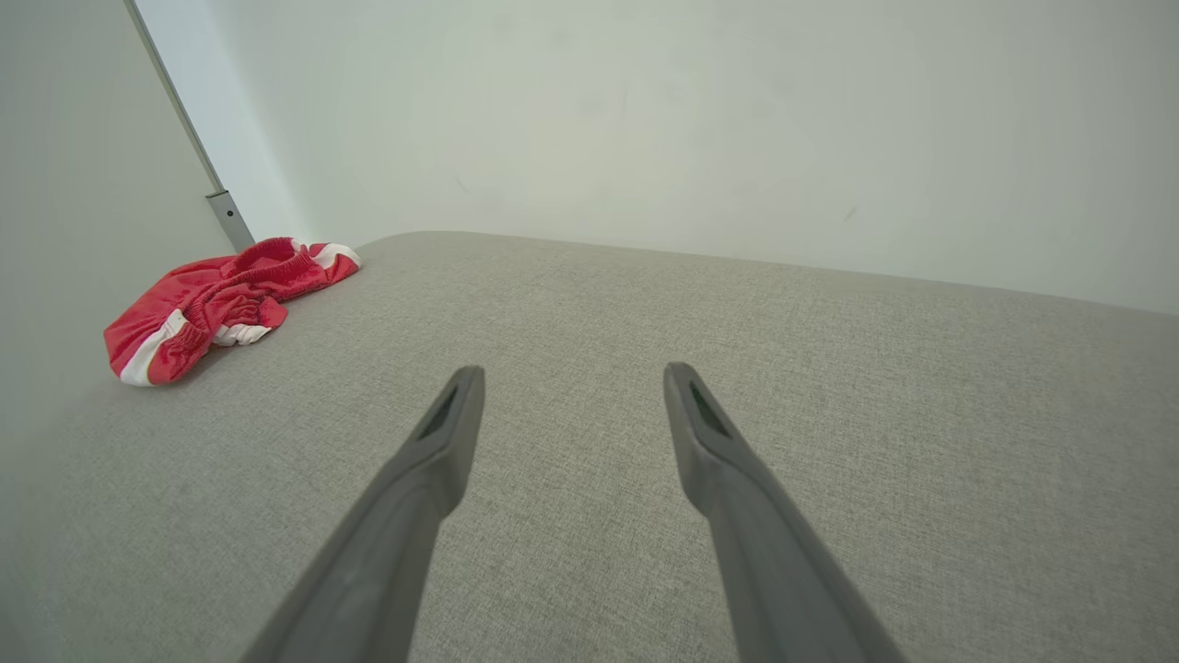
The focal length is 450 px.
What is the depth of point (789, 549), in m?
0.065
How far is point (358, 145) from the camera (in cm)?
81.4
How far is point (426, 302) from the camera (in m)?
0.379
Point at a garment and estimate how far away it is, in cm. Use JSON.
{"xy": [216, 303], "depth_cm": 36.9}
